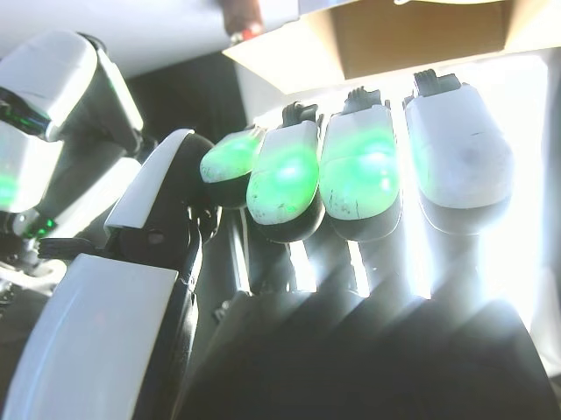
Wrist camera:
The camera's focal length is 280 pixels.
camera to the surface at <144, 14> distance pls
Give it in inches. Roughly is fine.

~14 in

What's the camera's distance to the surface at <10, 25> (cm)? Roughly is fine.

~35 cm

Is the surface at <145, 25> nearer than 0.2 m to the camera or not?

Nope

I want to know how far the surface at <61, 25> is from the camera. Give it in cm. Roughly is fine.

~36 cm

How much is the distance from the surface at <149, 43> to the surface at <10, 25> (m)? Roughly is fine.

~0.16 m

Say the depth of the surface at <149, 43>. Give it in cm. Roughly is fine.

~42 cm

